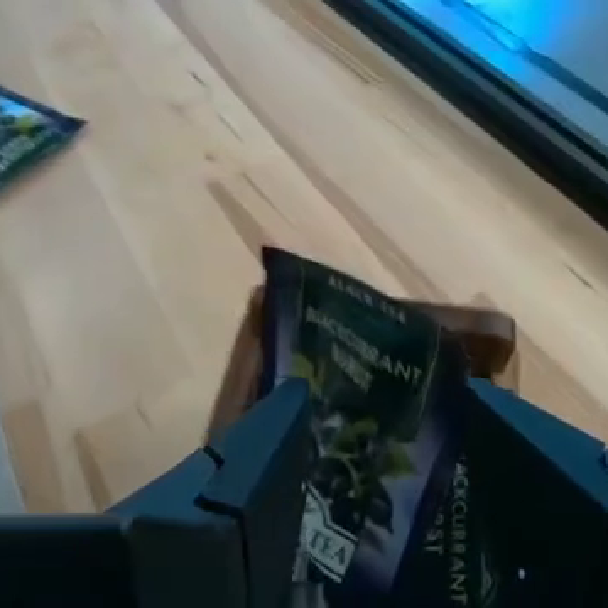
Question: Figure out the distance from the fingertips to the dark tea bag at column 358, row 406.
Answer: About 18 millimetres

